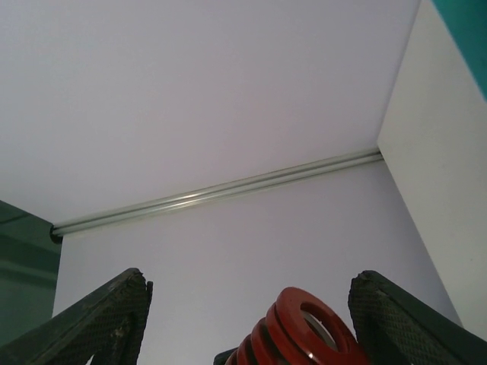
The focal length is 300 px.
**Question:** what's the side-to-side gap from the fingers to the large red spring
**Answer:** 0.009 m right

